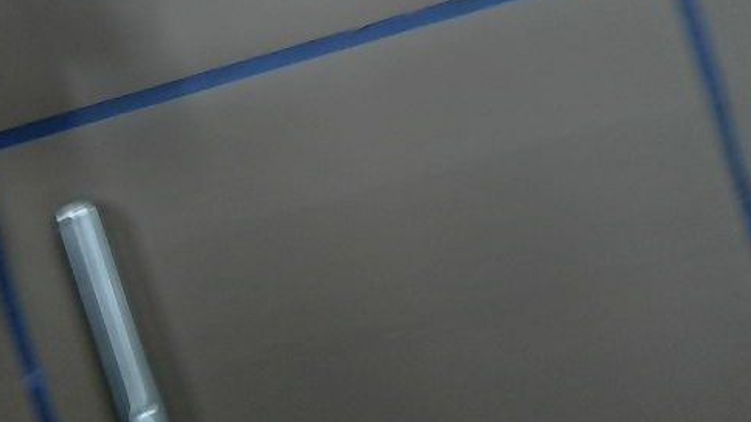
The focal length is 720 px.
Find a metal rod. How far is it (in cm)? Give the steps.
Location: (138, 402)
Edge pixels: (97, 349), (137, 336)
Apparent size = √((137 - 97)² + (349 - 336)²) = 42 px
Actual size ≈ 2.2 cm
Distance = focal length · actual size / apparent size = 720 · 2.2 / 42 = 37.7 cm
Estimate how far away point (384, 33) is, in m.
0.381
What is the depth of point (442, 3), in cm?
37.8
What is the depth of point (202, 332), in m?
0.394
